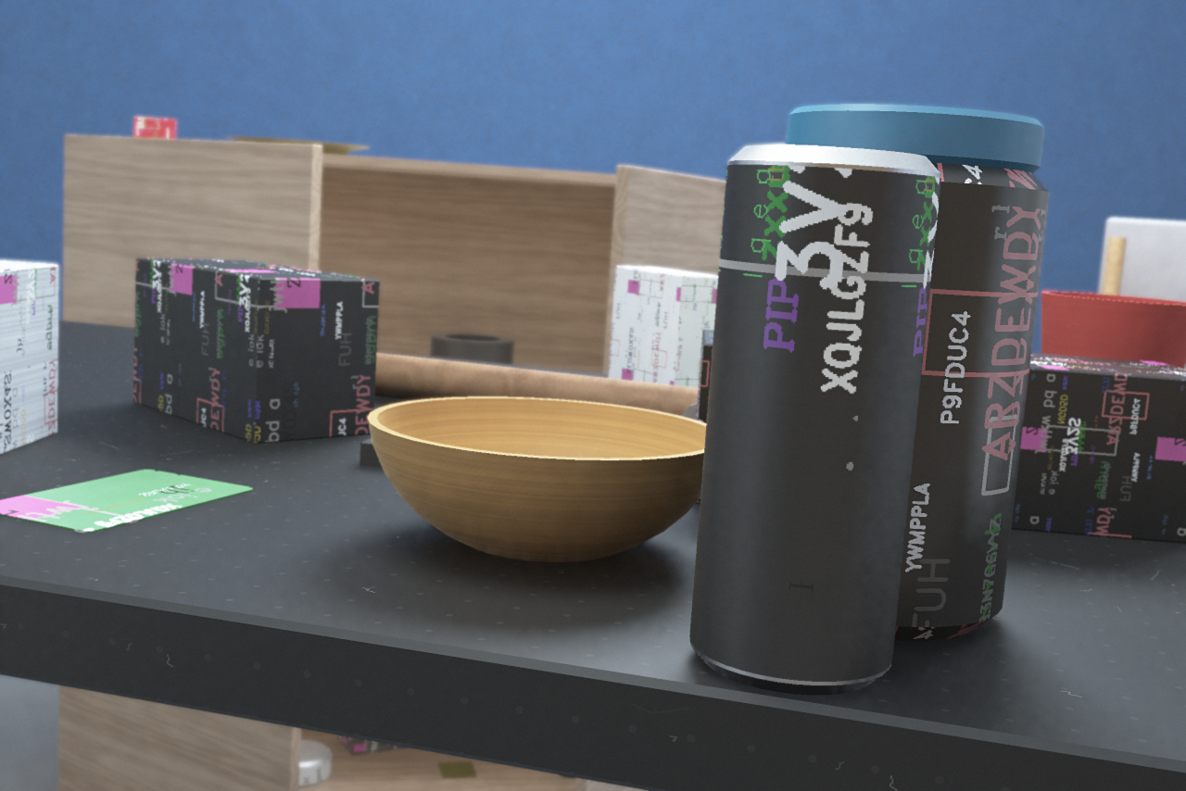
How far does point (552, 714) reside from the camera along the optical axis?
33.9cm

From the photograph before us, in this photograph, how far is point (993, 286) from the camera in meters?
0.36

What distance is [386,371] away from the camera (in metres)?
0.75

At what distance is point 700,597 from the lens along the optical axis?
1.114 feet

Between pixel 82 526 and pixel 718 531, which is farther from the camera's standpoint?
pixel 82 526

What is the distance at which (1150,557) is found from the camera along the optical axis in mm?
497

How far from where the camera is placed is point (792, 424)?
315mm

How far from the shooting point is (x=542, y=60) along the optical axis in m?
3.28

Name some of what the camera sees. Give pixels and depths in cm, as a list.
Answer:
- bowl (541, 488): 39.7 cm
- can (812, 414): 31.4 cm

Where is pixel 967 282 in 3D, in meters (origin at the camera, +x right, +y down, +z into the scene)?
(0.102, -0.031, 0.357)

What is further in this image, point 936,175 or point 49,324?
point 49,324

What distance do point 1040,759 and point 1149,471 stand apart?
248mm

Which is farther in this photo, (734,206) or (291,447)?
(291,447)

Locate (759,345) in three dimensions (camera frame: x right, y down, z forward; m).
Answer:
(0.040, -0.012, 0.318)

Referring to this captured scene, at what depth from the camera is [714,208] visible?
1.63 metres

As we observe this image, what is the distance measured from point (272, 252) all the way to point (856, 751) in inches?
45.97

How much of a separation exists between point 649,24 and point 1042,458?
2.95 meters

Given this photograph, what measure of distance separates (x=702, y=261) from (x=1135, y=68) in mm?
2470
